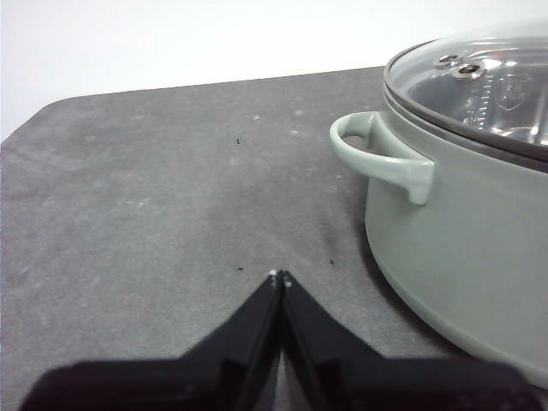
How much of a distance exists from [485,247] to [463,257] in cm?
1.4

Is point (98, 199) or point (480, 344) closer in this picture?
point (480, 344)

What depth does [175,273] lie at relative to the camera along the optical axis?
12.23 inches

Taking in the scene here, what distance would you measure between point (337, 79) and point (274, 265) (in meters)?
0.483

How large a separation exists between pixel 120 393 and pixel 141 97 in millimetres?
728

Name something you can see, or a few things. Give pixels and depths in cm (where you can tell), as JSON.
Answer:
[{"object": "pot", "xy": [462, 241], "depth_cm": 18.9}, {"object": "lid", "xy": [488, 86]}]

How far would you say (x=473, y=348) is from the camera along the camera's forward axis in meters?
0.210

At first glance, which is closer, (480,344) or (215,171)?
(480,344)

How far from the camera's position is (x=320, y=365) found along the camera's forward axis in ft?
0.230

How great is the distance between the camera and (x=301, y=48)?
2.406ft

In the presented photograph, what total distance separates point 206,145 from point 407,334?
1.161ft

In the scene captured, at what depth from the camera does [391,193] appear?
22.8 cm

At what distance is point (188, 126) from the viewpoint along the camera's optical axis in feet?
1.874

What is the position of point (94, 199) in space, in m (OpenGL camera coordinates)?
(-0.198, 0.007, -0.416)

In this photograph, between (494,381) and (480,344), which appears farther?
(480,344)

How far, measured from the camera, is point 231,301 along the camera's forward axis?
0.922 feet

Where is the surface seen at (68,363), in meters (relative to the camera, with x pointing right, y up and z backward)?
(-0.135, -0.100, -0.249)

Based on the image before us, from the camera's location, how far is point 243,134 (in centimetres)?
53.1
